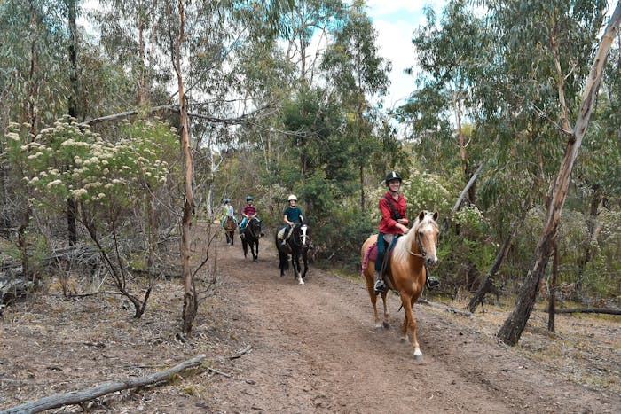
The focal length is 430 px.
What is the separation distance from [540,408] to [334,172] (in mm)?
12356

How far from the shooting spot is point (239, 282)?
12.5m

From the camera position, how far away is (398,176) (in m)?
7.13

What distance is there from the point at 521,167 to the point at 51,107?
11.8m

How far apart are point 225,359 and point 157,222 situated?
14.1 feet

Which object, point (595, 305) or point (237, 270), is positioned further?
point (595, 305)

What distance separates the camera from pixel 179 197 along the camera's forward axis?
7258 mm

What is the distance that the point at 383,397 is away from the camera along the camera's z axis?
5125mm

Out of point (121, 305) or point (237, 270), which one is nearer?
point (121, 305)

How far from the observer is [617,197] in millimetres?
18016

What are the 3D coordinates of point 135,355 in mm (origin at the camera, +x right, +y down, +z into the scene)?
(-2238, 1904, 5531)

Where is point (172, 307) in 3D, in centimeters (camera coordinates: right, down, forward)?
(-271, 197, 849)

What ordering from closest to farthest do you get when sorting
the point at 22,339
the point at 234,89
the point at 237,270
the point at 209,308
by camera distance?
1. the point at 22,339
2. the point at 209,308
3. the point at 234,89
4. the point at 237,270

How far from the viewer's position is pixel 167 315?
777 centimetres

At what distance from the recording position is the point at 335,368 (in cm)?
604

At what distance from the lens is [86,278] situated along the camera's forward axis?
8961 mm

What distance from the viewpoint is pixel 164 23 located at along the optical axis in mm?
12227

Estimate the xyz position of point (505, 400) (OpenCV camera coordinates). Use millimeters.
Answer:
(2286, 2270, 5082)

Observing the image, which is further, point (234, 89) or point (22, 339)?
point (234, 89)

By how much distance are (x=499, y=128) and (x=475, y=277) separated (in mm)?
7482

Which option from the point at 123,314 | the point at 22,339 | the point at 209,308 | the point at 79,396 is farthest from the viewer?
the point at 209,308

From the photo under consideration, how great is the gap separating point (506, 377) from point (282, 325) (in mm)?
4019

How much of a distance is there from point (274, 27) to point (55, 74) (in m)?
5.31
